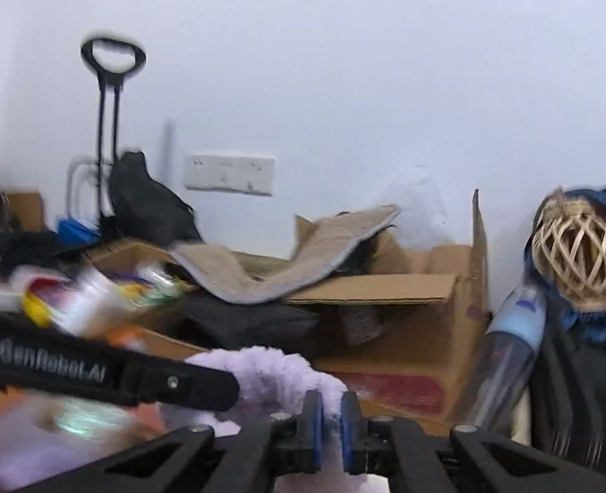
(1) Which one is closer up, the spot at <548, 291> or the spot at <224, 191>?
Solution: The spot at <548, 291>.
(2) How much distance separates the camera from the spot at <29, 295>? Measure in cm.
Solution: 41.1 cm.
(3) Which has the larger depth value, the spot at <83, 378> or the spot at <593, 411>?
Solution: The spot at <593, 411>.
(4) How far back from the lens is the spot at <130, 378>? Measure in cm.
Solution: 10.5 cm.
